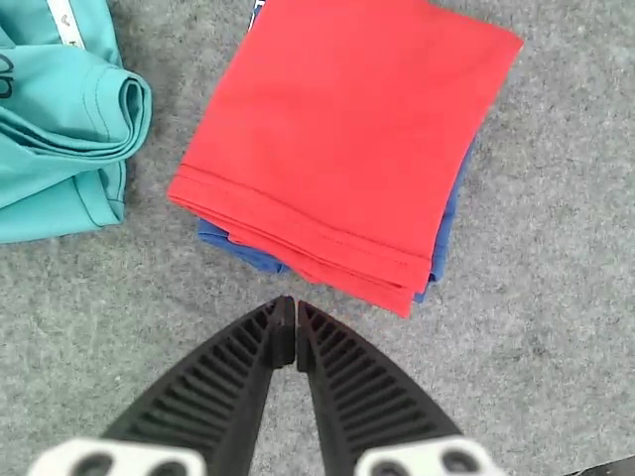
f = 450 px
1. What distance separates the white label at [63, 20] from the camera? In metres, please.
0.236 metres
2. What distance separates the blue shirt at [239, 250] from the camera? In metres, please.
0.252 metres
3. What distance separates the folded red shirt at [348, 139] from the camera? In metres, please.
0.230 metres
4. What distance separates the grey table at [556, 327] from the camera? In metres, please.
0.318 metres
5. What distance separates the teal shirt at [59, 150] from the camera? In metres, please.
0.224 metres
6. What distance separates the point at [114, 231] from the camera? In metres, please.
0.260 metres
